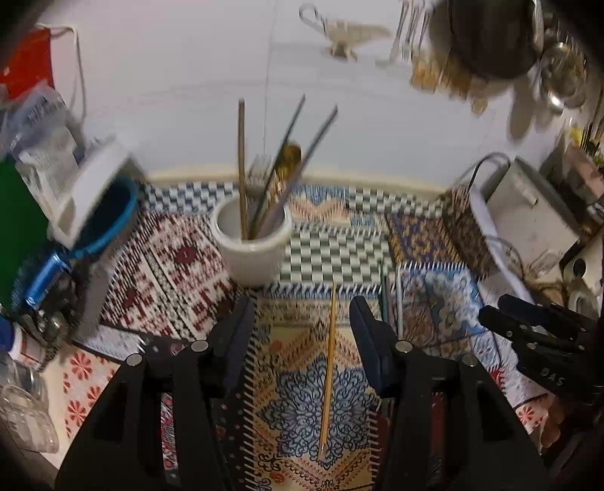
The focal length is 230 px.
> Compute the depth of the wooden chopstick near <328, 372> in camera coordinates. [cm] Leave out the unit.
23.5
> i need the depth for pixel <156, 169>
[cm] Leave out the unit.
35.7
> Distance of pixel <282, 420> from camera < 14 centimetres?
No.
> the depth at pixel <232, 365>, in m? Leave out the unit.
0.075
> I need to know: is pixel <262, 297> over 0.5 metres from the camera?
No.
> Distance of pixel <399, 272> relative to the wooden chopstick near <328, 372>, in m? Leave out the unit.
0.190
